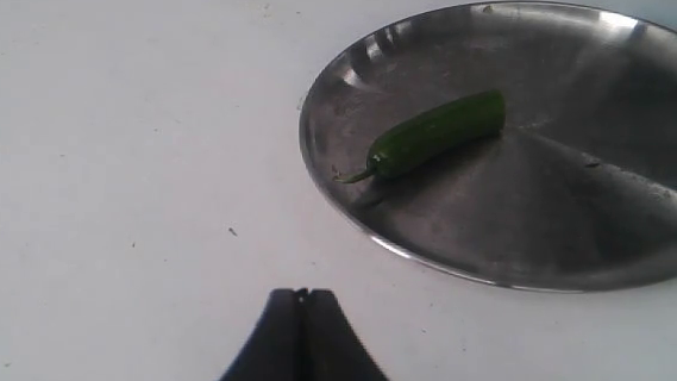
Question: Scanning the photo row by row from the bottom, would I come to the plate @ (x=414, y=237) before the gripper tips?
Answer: no

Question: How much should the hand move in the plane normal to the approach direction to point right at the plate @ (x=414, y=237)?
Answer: right 2.4 inches, down 2.6 inches

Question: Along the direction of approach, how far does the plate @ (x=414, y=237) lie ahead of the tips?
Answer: 6.8 inches

